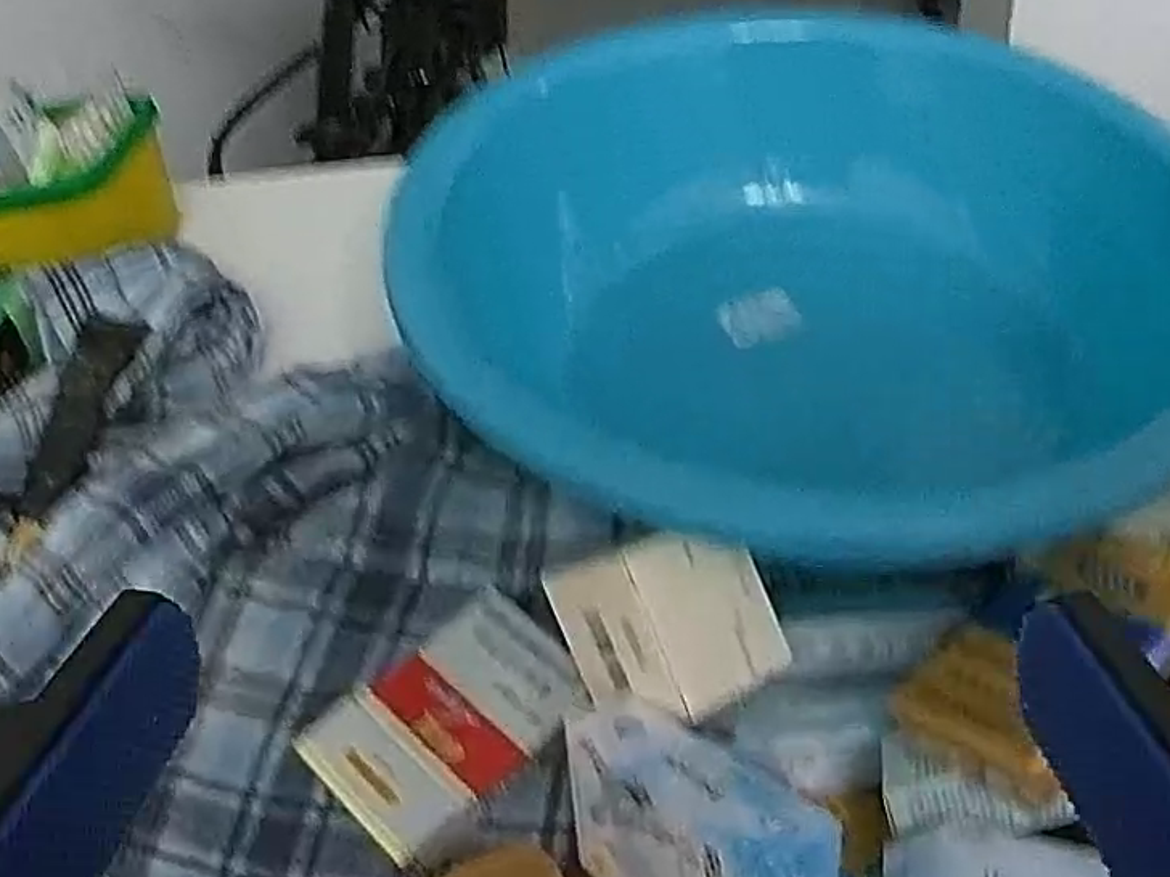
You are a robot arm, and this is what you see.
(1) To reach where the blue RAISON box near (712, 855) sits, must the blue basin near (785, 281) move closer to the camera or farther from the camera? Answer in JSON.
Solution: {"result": "closer"}
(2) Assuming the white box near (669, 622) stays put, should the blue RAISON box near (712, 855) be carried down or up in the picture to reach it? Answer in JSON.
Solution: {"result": "up"}
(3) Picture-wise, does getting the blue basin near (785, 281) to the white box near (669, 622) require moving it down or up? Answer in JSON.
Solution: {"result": "down"}
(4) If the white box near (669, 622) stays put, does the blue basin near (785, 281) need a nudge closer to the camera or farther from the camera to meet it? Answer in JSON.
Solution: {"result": "closer"}
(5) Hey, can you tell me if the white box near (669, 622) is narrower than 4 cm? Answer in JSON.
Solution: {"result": false}
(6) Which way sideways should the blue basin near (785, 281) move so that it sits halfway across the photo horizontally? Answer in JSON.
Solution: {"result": "left"}
